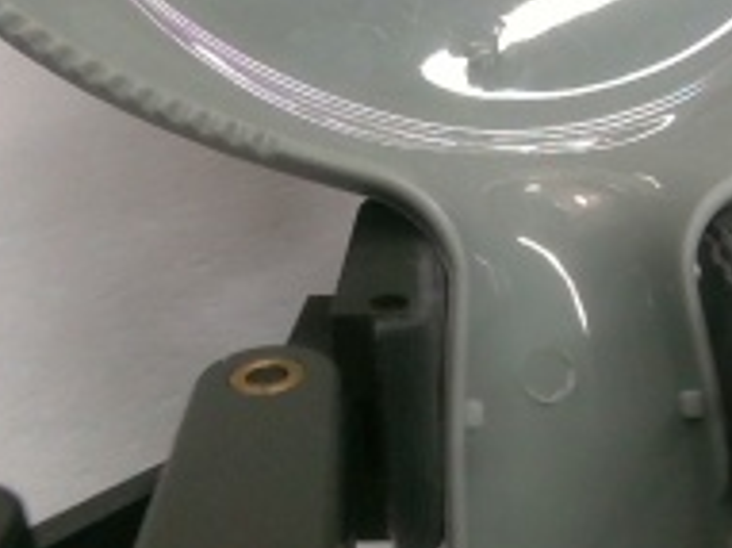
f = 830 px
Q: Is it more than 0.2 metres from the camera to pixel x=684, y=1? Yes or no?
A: no
